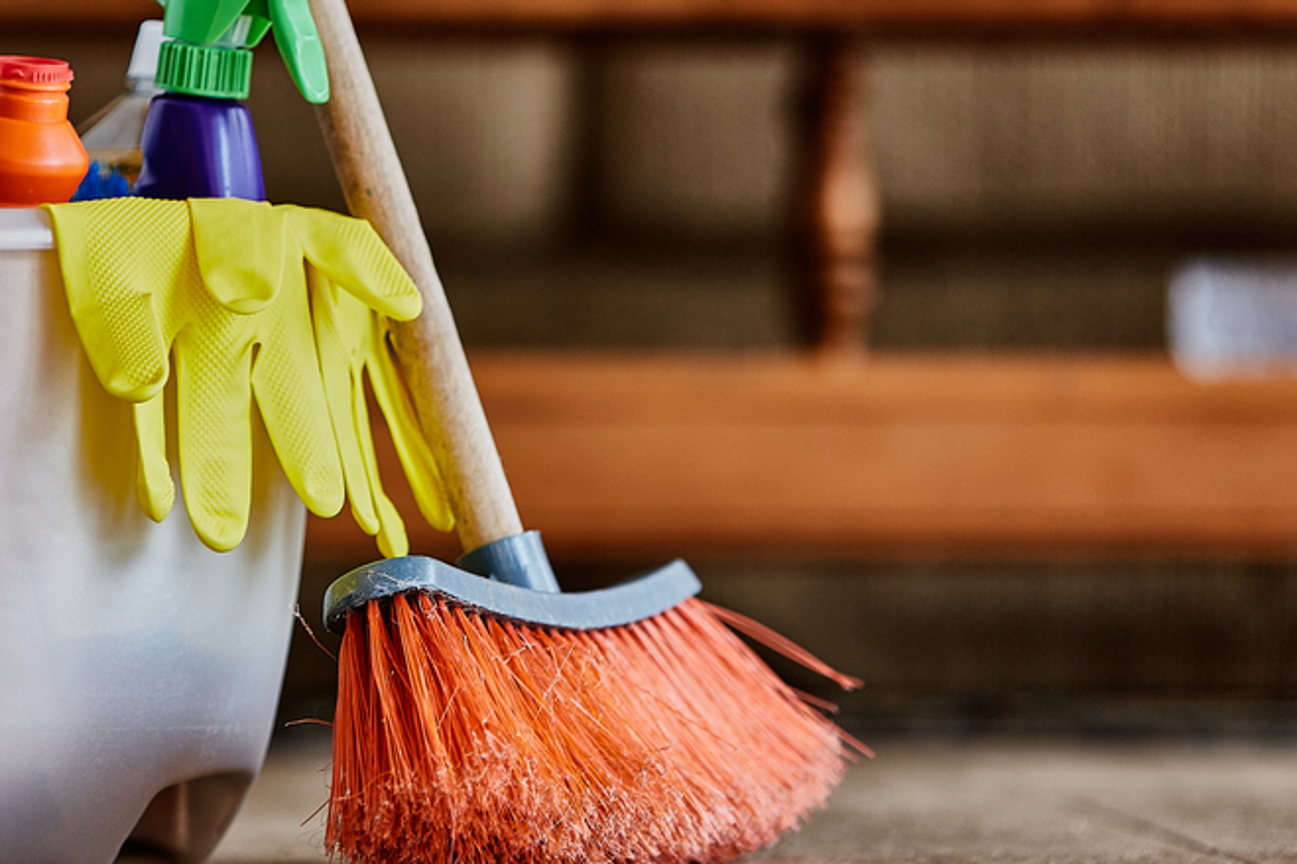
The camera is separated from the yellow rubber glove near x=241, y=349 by 4.3ft.
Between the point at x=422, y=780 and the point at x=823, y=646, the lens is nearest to the point at x=422, y=780.
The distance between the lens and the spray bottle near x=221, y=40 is 4.4ft.
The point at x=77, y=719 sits 4.3ft from the camera.
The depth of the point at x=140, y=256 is 4.2ft.
